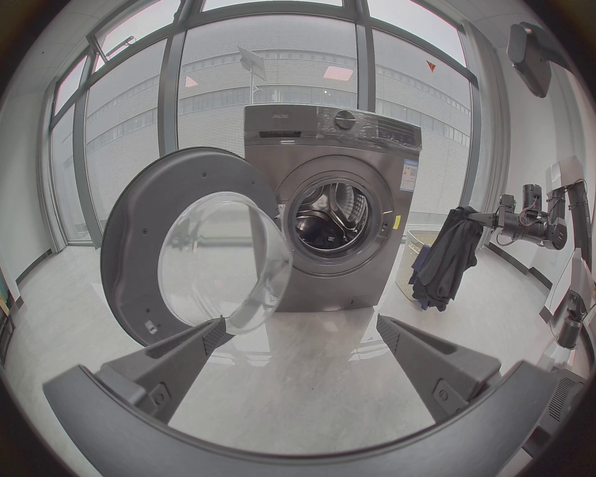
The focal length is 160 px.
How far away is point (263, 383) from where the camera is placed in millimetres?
435

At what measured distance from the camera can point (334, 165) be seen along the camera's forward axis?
46.1 cm

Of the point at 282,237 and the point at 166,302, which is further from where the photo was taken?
the point at 282,237

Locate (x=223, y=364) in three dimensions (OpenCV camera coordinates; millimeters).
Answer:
(-281, 485, 482)

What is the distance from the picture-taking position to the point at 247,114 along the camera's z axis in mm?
376

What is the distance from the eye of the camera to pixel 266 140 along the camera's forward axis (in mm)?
415

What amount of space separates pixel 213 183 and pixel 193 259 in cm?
13.4

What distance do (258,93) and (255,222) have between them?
115.8 cm

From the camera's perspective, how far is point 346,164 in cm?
46.1

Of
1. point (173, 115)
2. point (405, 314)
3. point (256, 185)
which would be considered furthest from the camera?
point (173, 115)

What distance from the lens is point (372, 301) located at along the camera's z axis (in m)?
0.722

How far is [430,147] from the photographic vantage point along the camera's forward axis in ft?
3.559

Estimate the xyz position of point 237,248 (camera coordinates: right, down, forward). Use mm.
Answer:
(-129, 23, 333)

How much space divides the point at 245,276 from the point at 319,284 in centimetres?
36.6

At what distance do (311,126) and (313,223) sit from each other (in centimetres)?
50.2

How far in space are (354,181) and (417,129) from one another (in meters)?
0.298

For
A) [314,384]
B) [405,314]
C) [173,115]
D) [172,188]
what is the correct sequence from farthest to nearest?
[173,115] > [405,314] > [314,384] > [172,188]

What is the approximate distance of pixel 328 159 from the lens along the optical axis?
45.2 centimetres

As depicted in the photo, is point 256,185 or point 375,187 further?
point 375,187

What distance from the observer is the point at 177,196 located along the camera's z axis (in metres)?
0.199

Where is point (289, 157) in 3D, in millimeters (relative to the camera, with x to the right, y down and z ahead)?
(-25, -233, 441)

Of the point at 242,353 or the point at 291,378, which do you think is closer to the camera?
the point at 291,378

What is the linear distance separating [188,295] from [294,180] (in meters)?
0.406
